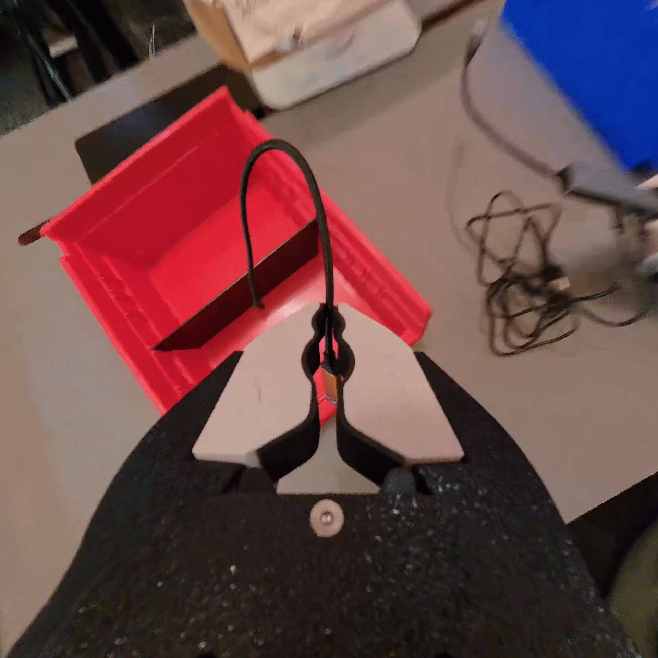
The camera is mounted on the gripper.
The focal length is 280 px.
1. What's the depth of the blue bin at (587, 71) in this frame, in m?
0.306 metres.
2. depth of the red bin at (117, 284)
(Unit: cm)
28.1 centimetres.
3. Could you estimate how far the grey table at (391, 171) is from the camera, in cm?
34.7 centimetres.
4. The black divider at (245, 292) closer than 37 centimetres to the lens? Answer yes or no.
Yes.
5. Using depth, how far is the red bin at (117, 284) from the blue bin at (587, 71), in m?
0.557 metres.
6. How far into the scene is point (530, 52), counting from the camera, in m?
0.352 metres.
